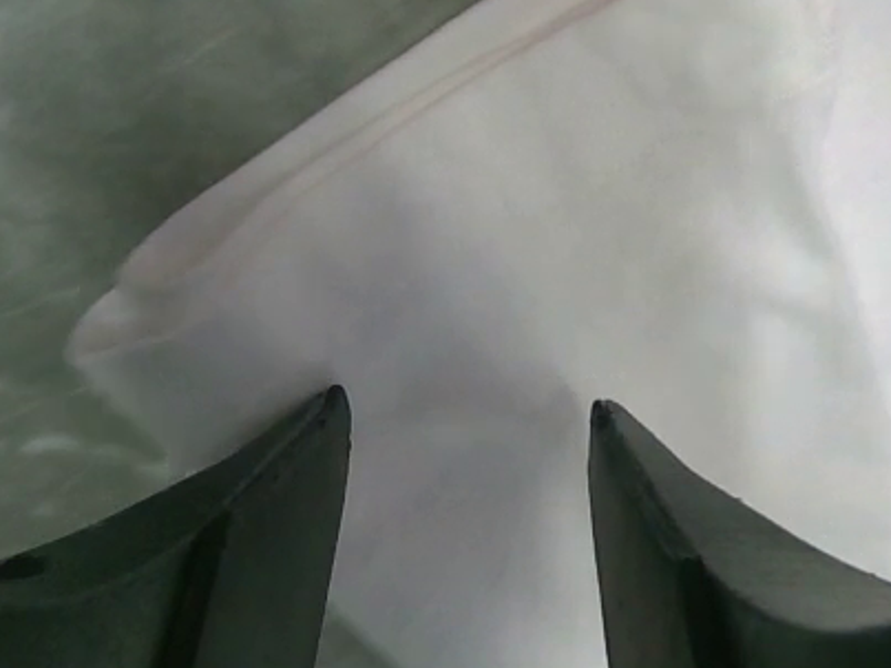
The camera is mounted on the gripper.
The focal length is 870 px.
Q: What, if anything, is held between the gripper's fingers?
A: Nothing that can be seen; the fingers are apart.
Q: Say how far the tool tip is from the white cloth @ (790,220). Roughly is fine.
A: Approx. 3 in.
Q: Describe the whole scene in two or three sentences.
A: A pale, whitish piece of fabric with a seamed edge lies across most of the view, with soft folds and shadows on it. Beneath it is a dark green, slightly shiny surface, seen mostly on the left. Two dark gripper fingers reach in from the bottom corners.
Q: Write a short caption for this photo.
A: Open gripper over pale fabric on green
